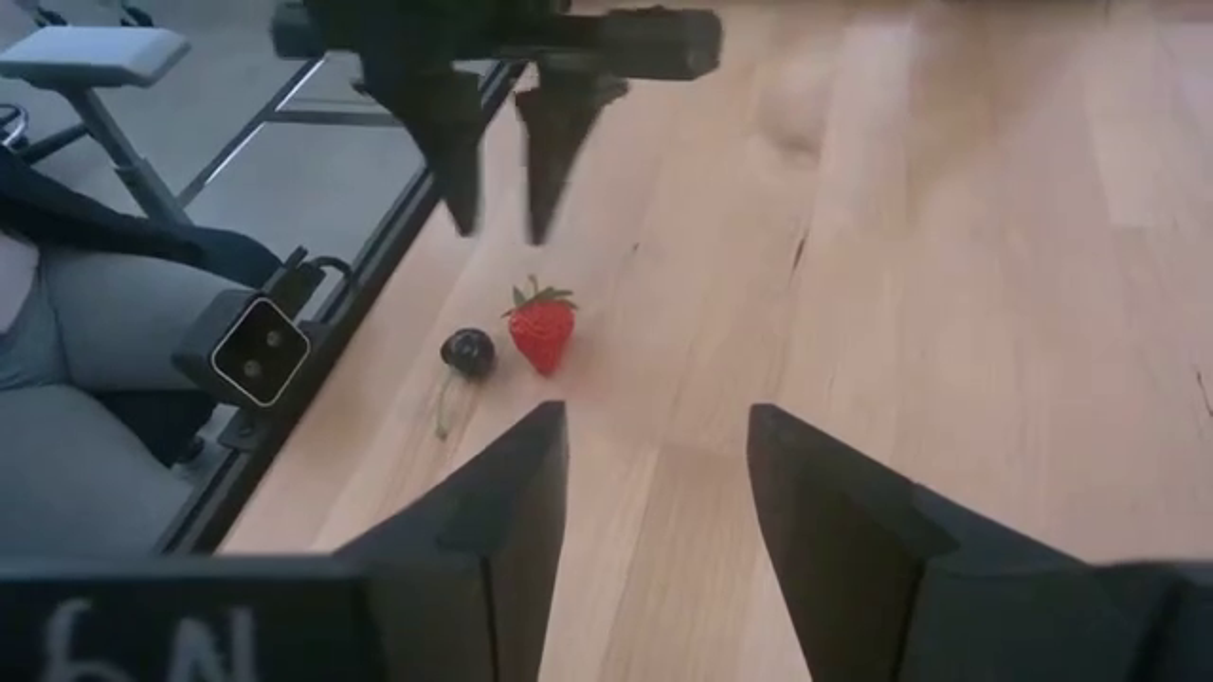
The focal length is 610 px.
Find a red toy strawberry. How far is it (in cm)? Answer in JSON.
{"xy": [541, 313], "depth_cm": 29.4}
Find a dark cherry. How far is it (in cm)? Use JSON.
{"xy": [469, 353], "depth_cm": 30.2}
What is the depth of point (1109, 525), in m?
0.223
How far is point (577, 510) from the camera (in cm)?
26.3
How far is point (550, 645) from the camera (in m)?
0.232
